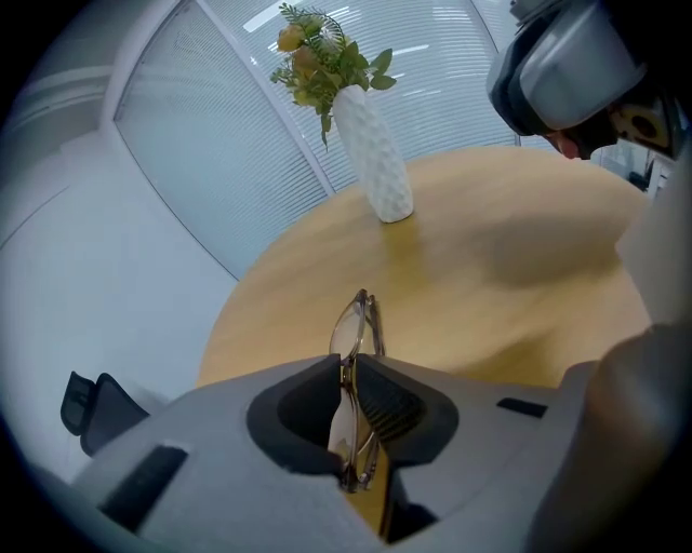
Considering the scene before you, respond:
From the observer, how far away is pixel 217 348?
0.742 feet

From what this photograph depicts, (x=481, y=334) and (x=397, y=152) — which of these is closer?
(x=481, y=334)

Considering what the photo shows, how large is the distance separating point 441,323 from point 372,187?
0.20 metres

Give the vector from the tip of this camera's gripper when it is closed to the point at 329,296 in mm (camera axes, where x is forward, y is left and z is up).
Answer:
(76, 28, 29)

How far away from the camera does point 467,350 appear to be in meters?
0.08

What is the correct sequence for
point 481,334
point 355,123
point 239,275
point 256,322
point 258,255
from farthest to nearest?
1. point 239,275
2. point 258,255
3. point 256,322
4. point 355,123
5. point 481,334

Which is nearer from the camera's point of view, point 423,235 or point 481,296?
point 481,296

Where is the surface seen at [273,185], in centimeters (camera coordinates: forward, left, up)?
(75.4, 38.8, 47.7)

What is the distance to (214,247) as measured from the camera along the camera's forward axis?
1.05m

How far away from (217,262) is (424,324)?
1.55 meters

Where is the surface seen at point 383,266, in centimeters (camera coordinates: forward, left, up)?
(17.9, -4.1, 1.0)

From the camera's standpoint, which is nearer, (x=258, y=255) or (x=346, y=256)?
(x=346, y=256)

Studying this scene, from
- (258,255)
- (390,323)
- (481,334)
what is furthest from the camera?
(258,255)

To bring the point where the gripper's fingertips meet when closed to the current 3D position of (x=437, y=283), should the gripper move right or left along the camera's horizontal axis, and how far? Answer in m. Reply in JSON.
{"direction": "right", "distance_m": 0.069}

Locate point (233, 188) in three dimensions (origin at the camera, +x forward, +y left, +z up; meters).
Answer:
(0.756, 0.648, 0.498)

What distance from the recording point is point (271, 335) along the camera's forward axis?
18.3cm

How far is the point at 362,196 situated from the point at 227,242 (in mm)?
1065

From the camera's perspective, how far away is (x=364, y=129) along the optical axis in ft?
0.52

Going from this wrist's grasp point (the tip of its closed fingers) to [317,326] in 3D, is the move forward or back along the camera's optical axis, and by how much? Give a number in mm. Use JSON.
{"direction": "forward", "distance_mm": 49}

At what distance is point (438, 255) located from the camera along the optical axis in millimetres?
150

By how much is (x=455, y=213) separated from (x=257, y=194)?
95.2 centimetres

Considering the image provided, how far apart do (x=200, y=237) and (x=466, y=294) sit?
1515mm

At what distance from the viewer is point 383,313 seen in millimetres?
133

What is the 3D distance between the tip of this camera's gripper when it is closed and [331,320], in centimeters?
5.3

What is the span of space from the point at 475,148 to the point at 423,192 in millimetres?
378

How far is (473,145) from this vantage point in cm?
55.1

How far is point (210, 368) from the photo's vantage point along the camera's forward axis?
0.19 m
